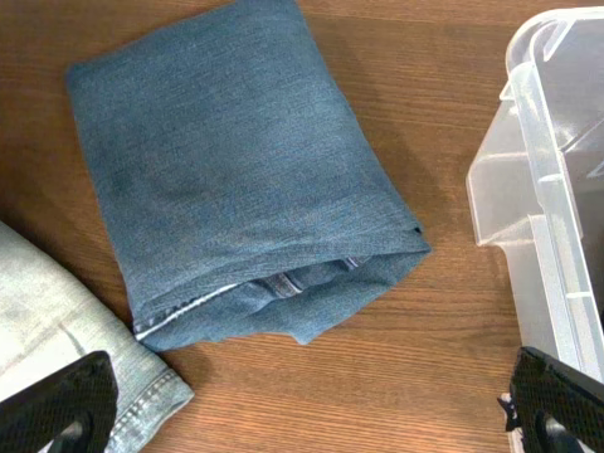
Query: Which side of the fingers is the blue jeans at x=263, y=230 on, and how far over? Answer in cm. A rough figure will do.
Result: Left: 3 centimeters.
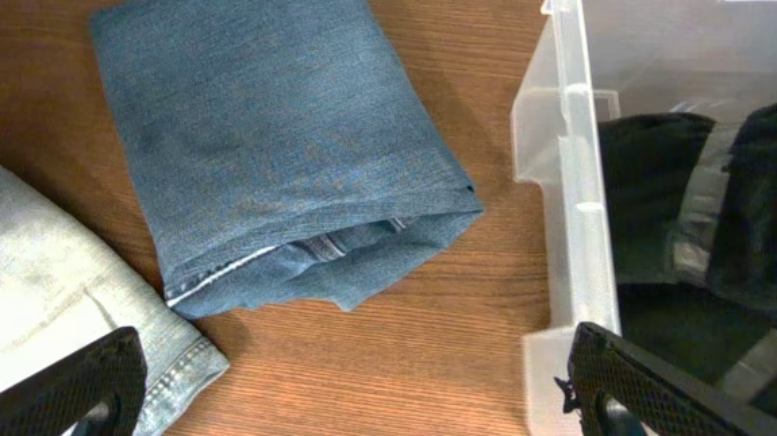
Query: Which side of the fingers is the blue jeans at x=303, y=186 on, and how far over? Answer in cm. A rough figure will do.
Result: Left: 3 centimeters.
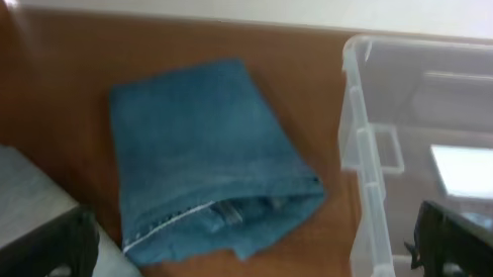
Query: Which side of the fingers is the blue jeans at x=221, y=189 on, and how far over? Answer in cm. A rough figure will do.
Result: Left: 4 centimeters.
